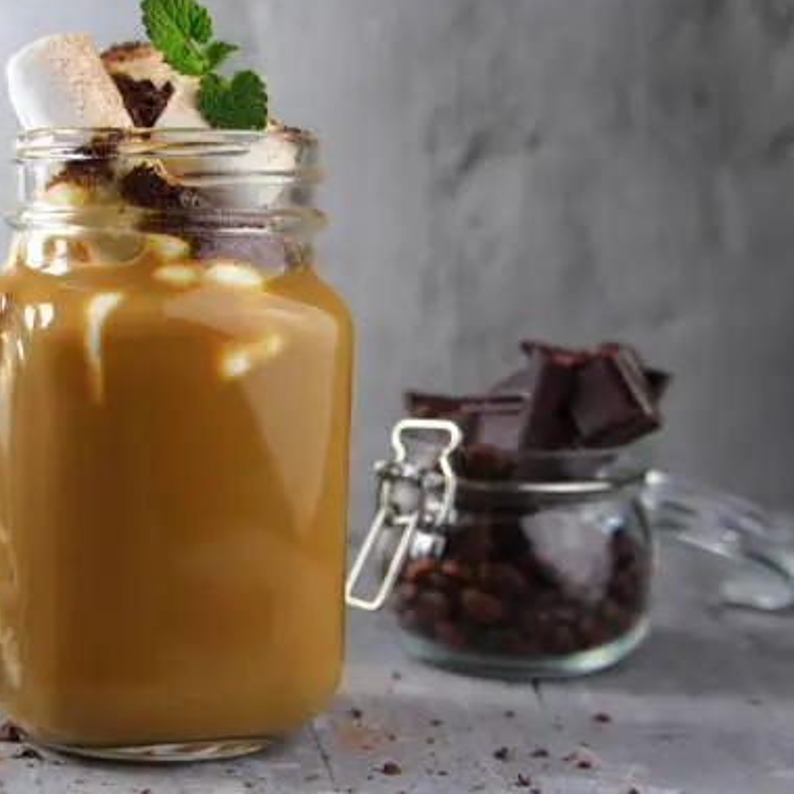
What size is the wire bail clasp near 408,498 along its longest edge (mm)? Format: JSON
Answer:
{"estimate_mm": 51}
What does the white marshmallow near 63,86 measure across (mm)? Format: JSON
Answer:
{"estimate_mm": 28}
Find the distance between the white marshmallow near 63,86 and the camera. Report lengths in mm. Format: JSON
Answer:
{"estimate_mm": 541}
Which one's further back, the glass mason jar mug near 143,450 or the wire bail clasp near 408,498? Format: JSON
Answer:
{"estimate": "wire bail clasp"}
